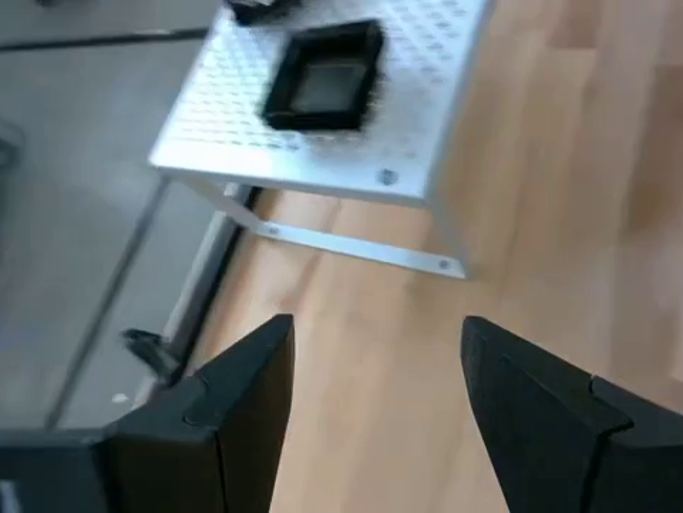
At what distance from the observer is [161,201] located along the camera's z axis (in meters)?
1.91

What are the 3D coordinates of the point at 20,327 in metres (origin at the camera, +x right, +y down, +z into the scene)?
(-1.421, 0.312, 2.020)

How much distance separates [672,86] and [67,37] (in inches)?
137.31

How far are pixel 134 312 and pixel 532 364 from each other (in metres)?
1.86

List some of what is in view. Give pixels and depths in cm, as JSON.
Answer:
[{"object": "square dish", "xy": [323, 74], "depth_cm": 26.9}]

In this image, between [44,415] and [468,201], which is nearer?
[468,201]

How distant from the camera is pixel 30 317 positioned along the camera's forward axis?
6.613 ft

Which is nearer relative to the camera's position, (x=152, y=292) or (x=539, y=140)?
(x=539, y=140)

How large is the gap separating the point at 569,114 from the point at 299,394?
313mm

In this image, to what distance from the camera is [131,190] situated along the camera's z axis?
2032 mm

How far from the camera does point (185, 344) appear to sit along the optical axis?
43.0 cm

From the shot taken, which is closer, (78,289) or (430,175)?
(430,175)

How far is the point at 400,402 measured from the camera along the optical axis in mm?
339

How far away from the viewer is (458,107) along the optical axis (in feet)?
0.84

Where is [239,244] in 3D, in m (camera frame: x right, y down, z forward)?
(-0.102, -0.012, 0.462)

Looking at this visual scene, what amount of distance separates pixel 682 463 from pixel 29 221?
2.78 meters

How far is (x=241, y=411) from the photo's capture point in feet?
0.21

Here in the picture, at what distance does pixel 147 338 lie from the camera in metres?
0.43
